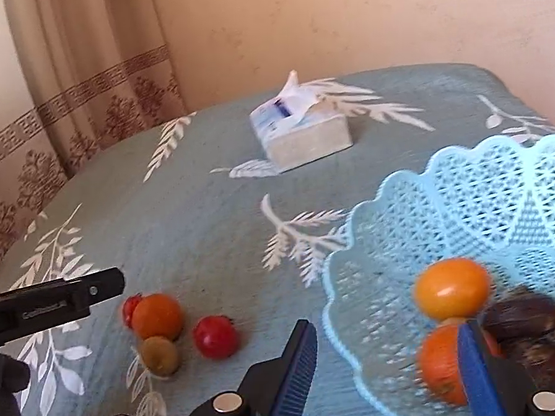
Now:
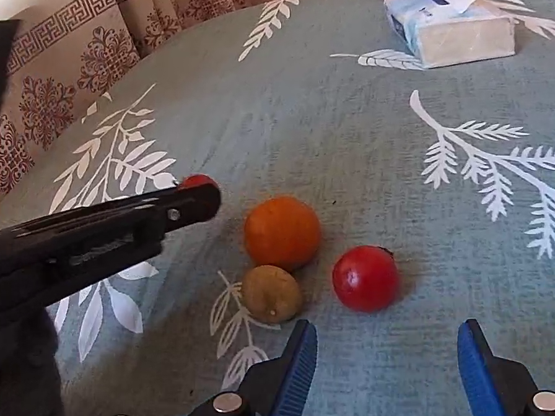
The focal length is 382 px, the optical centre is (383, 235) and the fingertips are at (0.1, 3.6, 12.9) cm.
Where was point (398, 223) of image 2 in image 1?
[243, 298]
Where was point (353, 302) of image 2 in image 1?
[209, 353]
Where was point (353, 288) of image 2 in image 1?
[207, 344]
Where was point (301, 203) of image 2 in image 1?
[175, 294]
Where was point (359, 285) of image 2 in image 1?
[211, 342]
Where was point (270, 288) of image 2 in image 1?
[156, 351]
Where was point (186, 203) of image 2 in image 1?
[101, 282]
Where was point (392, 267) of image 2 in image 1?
[231, 328]
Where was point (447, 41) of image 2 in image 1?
[292, 148]
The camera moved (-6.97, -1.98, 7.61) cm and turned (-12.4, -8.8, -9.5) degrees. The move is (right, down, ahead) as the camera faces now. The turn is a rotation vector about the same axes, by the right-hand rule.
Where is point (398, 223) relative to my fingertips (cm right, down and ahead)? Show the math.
In image 1: (243, 298)
Lens distortion: too large to triangulate
Depth ≈ 20.1 cm
Right of the camera = (x − centre x) × depth ÷ focal length = (398 − 383) × 20.1 ÷ 382 = 0.8 cm
Down from the camera = (y − centre y) × depth ÷ focal length = (223 − 235) × 20.1 ÷ 382 = -0.6 cm
Offset = (right, down, depth) − fingertips = (0.8, -0.6, 20.1) − (0.1, 3.6, 12.9) = (0.7, -4.2, 7.2) cm
Between the fingers? no
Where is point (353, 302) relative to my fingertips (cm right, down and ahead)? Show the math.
In image 1: (209, 353)
Lens distortion: too large to triangulate
Depth ≈ 16.2 cm
Right of the camera = (x − centre x) × depth ÷ focal length = (353 − 383) × 16.2 ÷ 382 = -1.3 cm
Down from the camera = (y − centre y) × depth ÷ focal length = (302 − 235) × 16.2 ÷ 382 = 2.8 cm
Offset = (right, down, depth) − fingertips = (-1.3, 2.8, 16.2) − (0.1, 3.6, 12.9) = (-1.4, -0.8, 3.3) cm
Between the fingers? no
